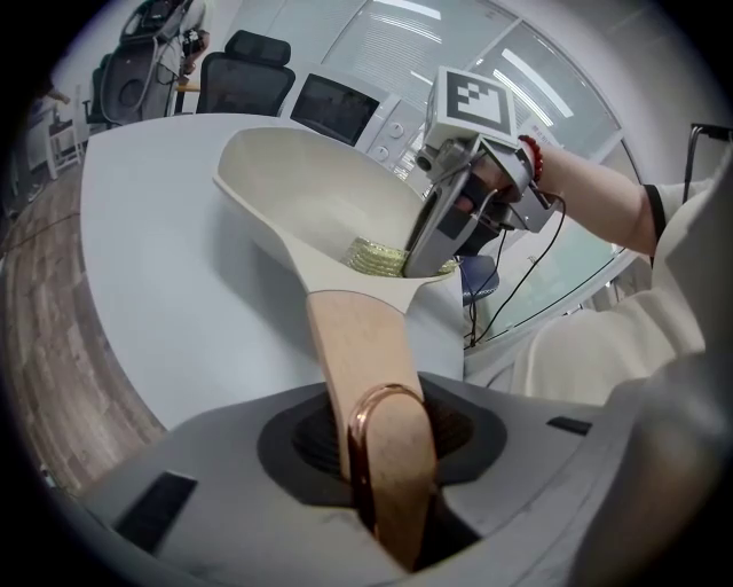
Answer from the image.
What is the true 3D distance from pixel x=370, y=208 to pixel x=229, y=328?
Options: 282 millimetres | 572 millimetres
282 millimetres
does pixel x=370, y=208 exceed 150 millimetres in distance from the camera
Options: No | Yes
Yes
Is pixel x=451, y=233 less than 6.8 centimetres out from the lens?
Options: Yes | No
No
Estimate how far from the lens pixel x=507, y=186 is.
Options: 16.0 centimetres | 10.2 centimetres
10.2 centimetres
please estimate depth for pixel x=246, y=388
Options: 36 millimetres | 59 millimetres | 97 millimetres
97 millimetres
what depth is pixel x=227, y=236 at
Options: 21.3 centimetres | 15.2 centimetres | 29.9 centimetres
15.2 centimetres
